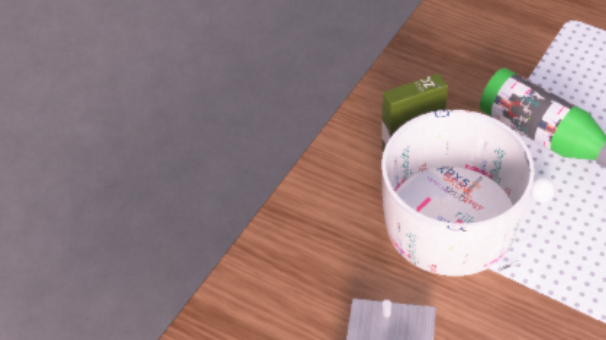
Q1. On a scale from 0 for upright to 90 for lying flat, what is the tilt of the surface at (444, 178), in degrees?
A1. 90

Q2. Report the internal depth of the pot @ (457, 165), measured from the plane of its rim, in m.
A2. 0.078

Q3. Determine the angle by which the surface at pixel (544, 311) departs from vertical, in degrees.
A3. 90

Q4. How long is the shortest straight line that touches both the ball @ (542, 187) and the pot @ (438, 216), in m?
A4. 0.015

